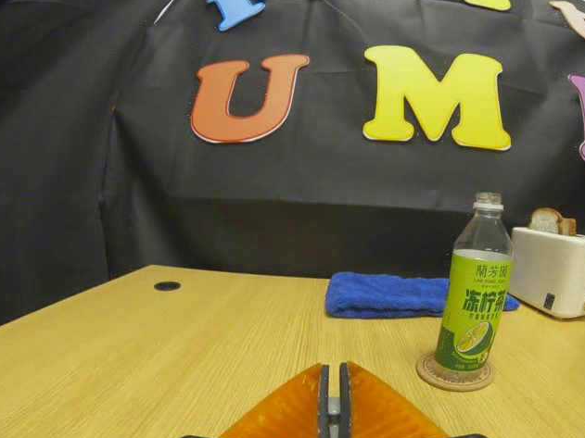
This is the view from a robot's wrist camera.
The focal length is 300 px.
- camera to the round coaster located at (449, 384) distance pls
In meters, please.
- It's 0.212 meters away.
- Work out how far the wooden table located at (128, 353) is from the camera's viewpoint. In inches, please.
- Around 10.4 inches.
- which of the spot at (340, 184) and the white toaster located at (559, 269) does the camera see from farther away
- I think the spot at (340, 184).
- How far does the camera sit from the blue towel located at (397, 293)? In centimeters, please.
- 43.5 centimeters from the camera.
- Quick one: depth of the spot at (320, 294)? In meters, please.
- It's roughly 0.507 meters from the lens.
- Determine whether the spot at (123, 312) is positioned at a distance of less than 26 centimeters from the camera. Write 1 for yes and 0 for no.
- 0
